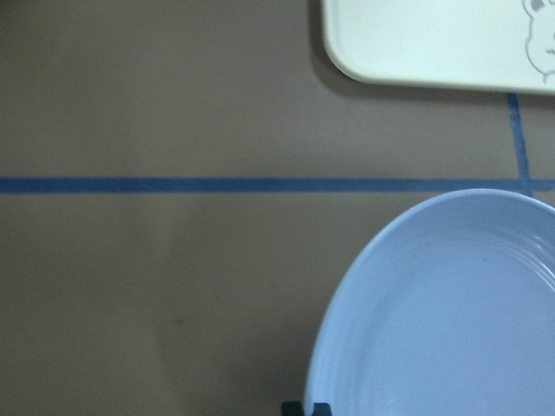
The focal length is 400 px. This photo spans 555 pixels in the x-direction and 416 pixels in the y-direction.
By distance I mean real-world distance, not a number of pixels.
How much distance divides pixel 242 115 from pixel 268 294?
0.404ft

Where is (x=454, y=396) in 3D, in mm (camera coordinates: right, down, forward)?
(87, 92, 199)

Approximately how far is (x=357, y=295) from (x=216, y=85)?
177mm

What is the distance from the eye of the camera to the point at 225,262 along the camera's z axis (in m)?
0.257

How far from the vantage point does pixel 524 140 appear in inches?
13.13

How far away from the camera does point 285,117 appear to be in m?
0.287

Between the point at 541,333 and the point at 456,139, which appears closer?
the point at 541,333

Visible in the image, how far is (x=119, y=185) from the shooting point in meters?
0.253

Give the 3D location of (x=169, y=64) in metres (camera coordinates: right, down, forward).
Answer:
(-0.074, -0.100, 0.275)

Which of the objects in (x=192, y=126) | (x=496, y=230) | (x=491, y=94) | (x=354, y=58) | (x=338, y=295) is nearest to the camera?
(x=338, y=295)

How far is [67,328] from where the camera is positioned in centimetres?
23.2

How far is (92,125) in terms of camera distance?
0.256 meters

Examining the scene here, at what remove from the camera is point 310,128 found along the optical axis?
0.291 m

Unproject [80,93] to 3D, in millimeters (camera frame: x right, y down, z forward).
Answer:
(-127, -75, 259)

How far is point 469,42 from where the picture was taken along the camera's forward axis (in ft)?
1.097

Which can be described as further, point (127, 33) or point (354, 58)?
point (354, 58)

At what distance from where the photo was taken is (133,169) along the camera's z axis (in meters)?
0.256

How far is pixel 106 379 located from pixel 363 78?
26.6cm

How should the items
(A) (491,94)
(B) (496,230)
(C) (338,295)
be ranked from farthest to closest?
(A) (491,94), (B) (496,230), (C) (338,295)

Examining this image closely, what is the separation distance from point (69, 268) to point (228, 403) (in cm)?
12.4

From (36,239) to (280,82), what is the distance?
0.189m

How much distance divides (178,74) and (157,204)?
0.092 meters

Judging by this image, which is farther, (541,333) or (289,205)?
(289,205)
